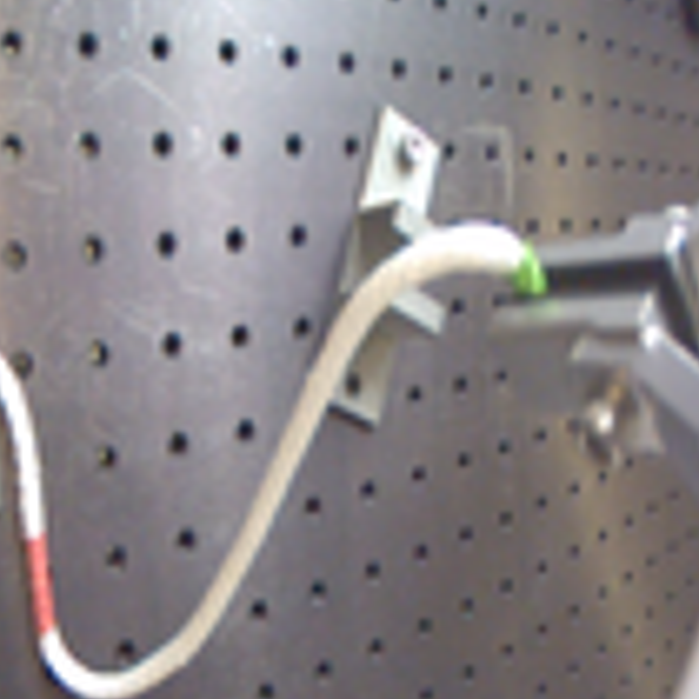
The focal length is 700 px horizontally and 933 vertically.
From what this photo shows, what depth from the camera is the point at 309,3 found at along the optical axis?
0.814 ft

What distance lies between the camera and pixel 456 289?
29.1 centimetres

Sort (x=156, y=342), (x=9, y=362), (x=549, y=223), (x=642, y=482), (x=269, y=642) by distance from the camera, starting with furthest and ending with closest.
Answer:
(x=642, y=482) → (x=549, y=223) → (x=269, y=642) → (x=156, y=342) → (x=9, y=362)

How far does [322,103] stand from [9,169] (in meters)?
0.114

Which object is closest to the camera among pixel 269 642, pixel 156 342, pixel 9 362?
pixel 9 362

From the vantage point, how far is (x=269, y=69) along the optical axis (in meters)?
0.240

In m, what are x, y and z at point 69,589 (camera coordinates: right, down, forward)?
(-0.089, 0.058, 0.207)

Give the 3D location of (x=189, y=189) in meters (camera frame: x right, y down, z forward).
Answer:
(-0.053, -0.040, 0.226)

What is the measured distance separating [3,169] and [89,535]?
0.090m

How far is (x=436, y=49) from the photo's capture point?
0.282m

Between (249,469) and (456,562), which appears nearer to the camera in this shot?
(249,469)

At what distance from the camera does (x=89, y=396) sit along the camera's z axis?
0.687 feet

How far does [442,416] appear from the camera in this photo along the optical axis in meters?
0.289

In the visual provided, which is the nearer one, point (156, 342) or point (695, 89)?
point (156, 342)

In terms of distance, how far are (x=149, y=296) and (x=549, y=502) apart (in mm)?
207

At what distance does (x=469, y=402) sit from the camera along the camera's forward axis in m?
0.297

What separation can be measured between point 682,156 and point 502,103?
0.164 metres

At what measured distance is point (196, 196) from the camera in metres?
0.227

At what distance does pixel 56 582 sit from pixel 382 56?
0.188 metres

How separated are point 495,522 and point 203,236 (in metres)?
0.165

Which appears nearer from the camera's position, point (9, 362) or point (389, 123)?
point (9, 362)

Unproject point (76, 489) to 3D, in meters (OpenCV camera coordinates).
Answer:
(-0.086, 0.033, 0.207)

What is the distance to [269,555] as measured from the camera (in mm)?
246
